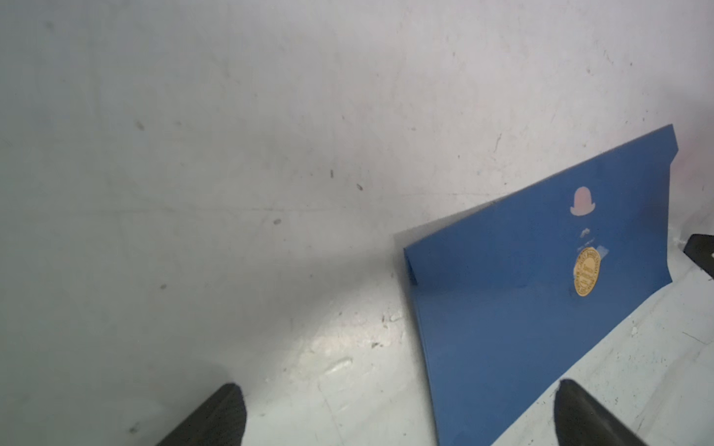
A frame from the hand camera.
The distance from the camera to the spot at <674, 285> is 24.3 cm.
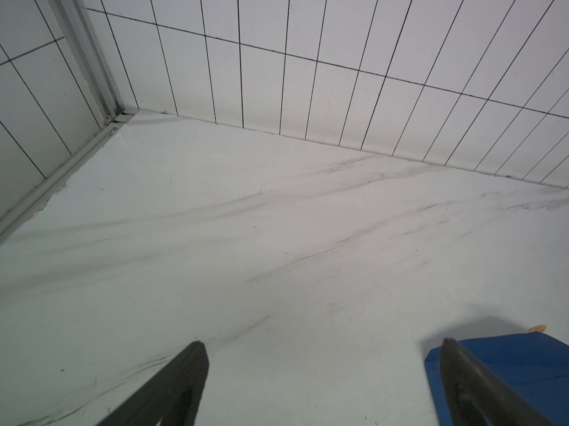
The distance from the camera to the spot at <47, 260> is 28.4 cm.
